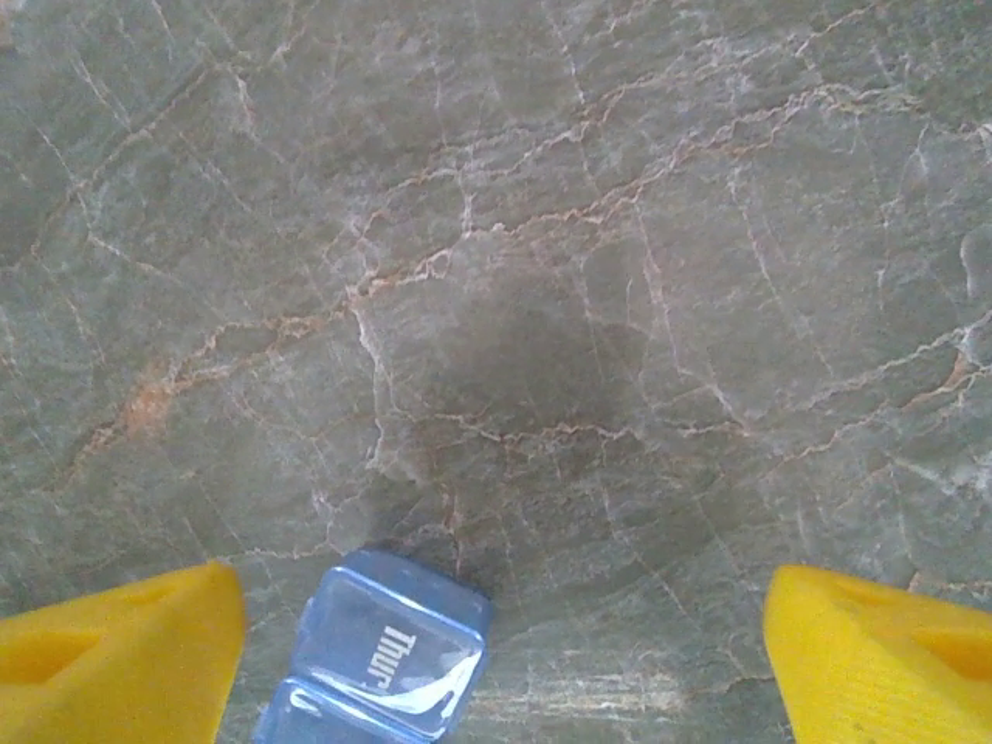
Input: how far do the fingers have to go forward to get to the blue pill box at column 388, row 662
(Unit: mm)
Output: Approx. 21 mm.
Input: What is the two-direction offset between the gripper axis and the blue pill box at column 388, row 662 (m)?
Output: Shift 0.025 m left and 0.042 m down.
